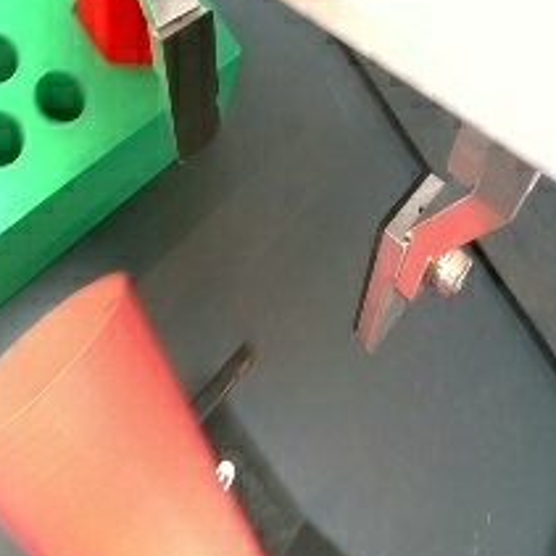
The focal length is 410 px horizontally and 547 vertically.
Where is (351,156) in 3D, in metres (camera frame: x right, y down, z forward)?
(0.054, -0.066, 0.306)

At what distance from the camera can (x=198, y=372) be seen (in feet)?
0.75

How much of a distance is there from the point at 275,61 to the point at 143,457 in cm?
25.1

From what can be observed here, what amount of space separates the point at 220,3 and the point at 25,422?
0.900 feet

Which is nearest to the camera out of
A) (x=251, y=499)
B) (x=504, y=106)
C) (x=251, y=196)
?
(x=504, y=106)

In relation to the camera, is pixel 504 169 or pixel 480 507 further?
pixel 480 507

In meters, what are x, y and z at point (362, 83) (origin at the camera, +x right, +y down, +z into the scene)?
(0.066, -0.114, 0.329)

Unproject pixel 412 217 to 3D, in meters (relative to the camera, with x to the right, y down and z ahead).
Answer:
(0.035, -0.012, 0.108)

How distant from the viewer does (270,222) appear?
0.880 ft

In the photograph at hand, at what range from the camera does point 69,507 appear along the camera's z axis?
0.10 meters

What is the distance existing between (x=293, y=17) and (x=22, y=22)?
0.20m

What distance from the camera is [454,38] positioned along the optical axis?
0.07 meters

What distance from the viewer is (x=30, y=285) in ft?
0.68

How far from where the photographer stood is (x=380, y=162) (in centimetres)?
31.5

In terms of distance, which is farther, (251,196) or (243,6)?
(243,6)

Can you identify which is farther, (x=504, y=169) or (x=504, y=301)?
(x=504, y=301)

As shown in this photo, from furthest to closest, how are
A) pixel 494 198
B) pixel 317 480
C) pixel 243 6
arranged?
pixel 243 6 > pixel 317 480 > pixel 494 198

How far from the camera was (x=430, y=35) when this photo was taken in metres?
0.07

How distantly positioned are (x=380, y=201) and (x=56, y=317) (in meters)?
0.24

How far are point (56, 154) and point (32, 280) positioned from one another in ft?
0.20

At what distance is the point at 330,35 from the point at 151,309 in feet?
0.72

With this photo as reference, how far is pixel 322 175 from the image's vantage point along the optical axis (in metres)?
0.29

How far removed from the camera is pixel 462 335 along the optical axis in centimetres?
30.0
